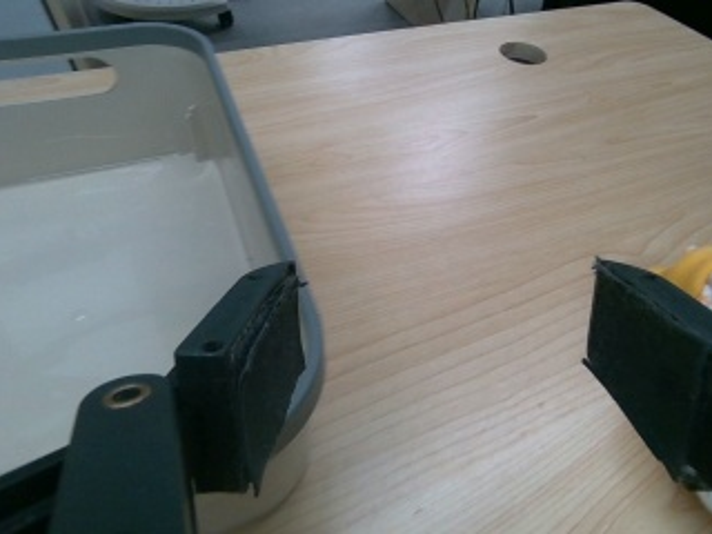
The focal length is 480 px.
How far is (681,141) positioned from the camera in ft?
1.263

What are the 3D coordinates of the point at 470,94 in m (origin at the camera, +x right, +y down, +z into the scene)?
(0.102, -0.153, 0.421)

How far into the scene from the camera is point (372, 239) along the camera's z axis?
0.302 metres

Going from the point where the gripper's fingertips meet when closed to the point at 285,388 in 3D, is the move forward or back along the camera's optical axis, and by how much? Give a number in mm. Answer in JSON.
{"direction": "back", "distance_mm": 23}

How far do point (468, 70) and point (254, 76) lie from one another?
0.196 metres

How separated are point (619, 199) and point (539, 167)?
6.1cm

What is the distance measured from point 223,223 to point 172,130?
8.0 centimetres

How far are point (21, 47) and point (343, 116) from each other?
8.13 inches

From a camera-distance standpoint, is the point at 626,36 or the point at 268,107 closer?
the point at 268,107

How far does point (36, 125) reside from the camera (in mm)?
305

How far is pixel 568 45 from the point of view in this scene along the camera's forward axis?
0.494 metres

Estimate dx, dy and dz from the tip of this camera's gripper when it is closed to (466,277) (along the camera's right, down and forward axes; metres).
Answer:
(0.047, -0.002, 0.171)

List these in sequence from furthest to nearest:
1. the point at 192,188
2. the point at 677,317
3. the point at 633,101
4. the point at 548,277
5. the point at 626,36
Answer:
the point at 626,36, the point at 633,101, the point at 192,188, the point at 548,277, the point at 677,317

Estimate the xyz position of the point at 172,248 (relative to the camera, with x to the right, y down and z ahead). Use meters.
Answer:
(-0.106, -0.011, 0.292)

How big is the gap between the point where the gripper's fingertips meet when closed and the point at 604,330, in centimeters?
3.7

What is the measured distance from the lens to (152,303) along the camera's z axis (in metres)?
0.267

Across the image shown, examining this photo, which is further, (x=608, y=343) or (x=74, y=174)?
(x=74, y=174)

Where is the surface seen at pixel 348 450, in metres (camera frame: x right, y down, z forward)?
(-0.003, 0.082, 0.217)

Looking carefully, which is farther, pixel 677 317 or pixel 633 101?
pixel 633 101

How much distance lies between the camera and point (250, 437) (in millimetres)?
73

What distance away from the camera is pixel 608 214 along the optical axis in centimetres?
32.3

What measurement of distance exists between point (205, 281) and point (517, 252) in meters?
0.187

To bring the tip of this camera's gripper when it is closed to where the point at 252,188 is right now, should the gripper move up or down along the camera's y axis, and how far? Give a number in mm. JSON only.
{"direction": "up", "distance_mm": 40}

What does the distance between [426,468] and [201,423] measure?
165 mm

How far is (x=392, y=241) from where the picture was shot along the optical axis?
0.990 ft

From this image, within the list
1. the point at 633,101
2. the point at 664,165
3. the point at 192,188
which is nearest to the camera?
the point at 192,188

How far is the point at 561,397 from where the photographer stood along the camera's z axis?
23.3 cm
